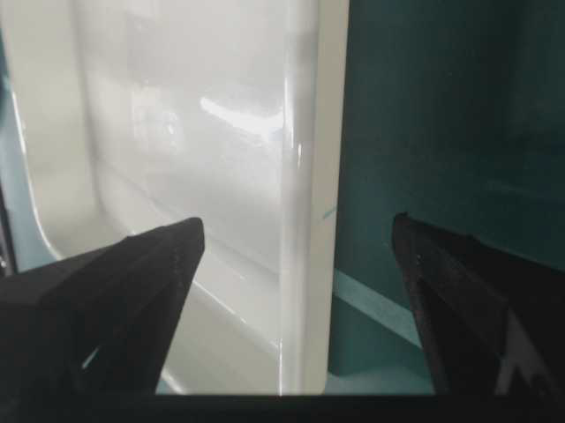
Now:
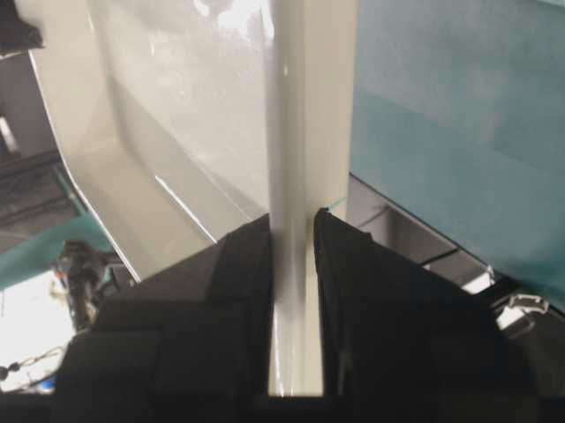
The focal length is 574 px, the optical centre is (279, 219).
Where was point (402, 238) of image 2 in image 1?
out of view
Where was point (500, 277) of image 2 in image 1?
out of view
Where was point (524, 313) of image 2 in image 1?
out of view
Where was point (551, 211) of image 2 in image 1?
out of view
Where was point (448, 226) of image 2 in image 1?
out of view
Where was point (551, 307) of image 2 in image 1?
out of view
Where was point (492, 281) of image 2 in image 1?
out of view
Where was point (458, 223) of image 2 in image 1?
out of view
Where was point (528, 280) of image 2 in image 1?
out of view
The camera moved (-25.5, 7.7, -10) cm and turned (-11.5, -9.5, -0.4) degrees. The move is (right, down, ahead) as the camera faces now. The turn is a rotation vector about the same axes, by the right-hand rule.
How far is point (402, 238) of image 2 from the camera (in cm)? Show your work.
In image 1: out of view, so can't triangulate
Estimated depth ≈ 78.6 cm
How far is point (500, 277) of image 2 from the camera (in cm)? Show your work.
In image 1: out of view, so can't triangulate
Estimated depth ≈ 64.0 cm
